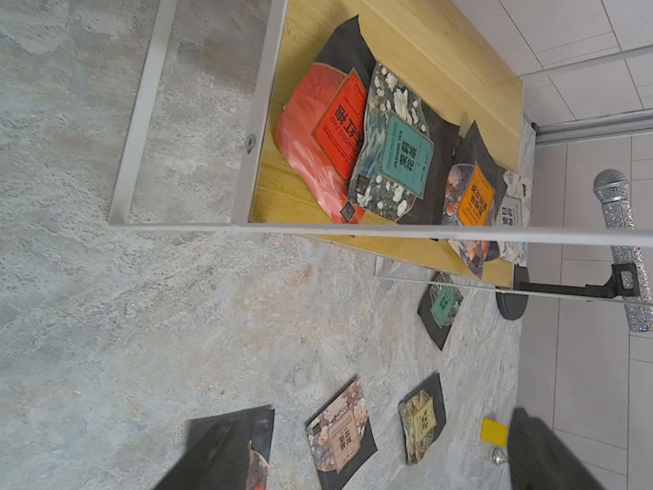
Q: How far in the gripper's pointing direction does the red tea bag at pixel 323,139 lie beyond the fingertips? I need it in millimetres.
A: approximately 144 mm
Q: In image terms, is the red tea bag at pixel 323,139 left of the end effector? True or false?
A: true
